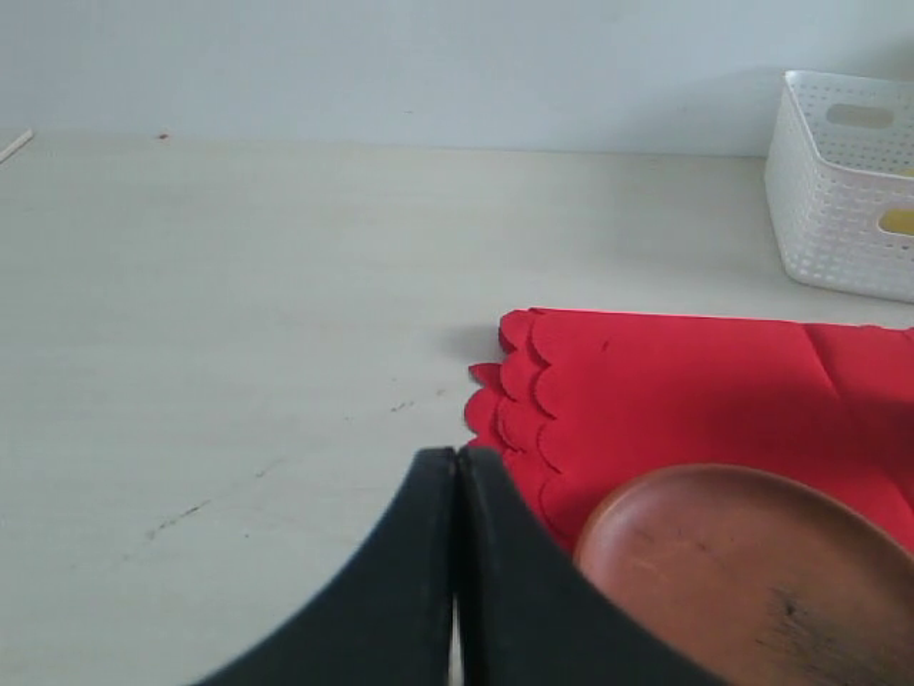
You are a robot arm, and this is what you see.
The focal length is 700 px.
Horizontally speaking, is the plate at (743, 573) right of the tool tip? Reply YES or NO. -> YES
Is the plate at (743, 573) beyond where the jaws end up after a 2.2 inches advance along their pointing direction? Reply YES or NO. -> YES
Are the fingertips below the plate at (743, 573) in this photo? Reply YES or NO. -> NO
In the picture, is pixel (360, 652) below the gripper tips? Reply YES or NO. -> YES
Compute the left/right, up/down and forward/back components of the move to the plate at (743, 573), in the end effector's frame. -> 4.5 inches to the right / 5.1 inches down / 5.2 inches forward
